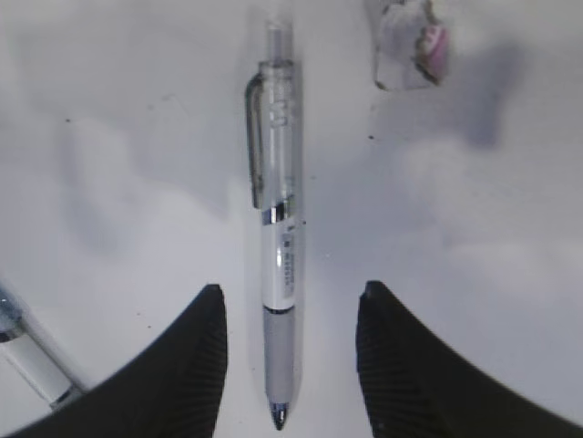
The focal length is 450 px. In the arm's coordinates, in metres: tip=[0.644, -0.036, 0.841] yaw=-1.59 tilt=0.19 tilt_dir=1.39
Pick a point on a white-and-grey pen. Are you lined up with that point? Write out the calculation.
White-and-grey pen: pixel (278, 229)
Going straight down, the gripper lands at: (307, 231)
Offset right in the picture ≈ -0.008 m
Offset up in the picture ≈ 0.003 m
Picture right, in the arm's axes = (cos(yaw), sin(yaw)) = (cos(-1.59), sin(-1.59)) = (-0.019, -1.000)
Picture up, in the arm's axes = (-sin(yaw), cos(yaw)) = (1.000, -0.019)
Move = offset right · picture right + offset up · picture up = -0.008 · (-0.019, -1.000) + 0.003 · (1.000, -0.019) = (0.003, 0.008) m
New position = tip + move = (0.644, -0.036) + (0.003, 0.008) = (0.647, -0.028) m
Distance to move = √(0.003² + 0.008²) = 0.009 m
Lined up (within 0.02 m)? 0.009 < 0.02, so yes
